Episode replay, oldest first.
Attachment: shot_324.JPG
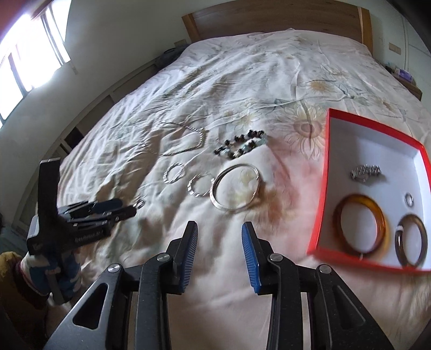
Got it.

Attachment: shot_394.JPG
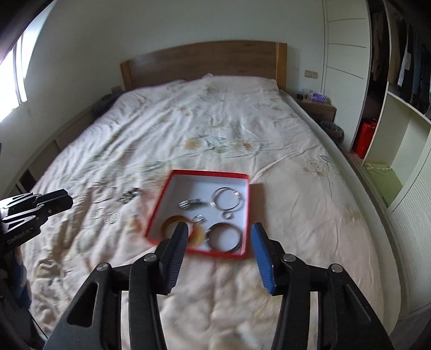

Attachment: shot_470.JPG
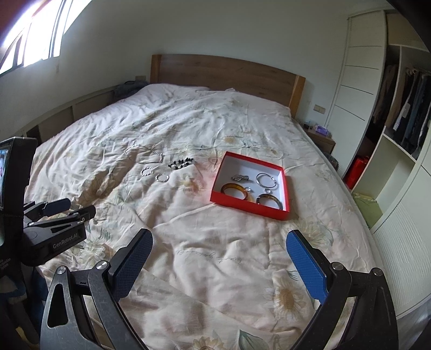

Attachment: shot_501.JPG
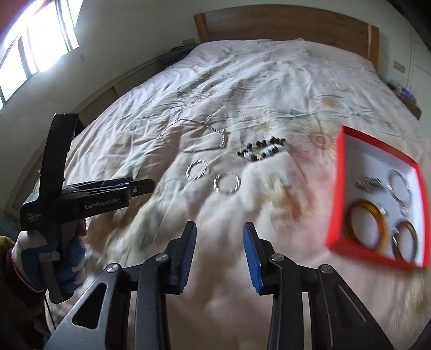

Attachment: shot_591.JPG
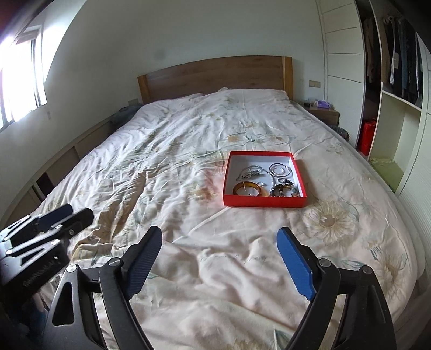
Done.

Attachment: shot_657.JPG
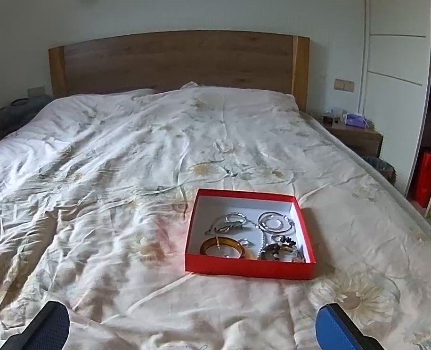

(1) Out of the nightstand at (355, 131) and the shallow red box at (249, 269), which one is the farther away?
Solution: the nightstand
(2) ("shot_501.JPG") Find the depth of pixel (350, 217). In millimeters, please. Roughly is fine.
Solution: 166 millimeters
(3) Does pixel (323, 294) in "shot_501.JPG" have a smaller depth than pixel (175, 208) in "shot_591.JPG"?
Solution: yes
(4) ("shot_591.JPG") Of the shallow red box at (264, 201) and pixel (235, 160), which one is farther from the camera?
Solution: pixel (235, 160)
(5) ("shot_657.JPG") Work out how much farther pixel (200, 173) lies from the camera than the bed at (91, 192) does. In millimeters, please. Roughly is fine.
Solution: 124 millimeters
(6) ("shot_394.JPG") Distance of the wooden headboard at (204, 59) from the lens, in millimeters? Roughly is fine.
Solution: 1363 millimeters
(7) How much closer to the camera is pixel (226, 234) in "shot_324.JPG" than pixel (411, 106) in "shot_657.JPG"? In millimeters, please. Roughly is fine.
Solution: 1259 millimeters
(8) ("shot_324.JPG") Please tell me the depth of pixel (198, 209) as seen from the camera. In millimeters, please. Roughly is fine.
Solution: 214 millimeters
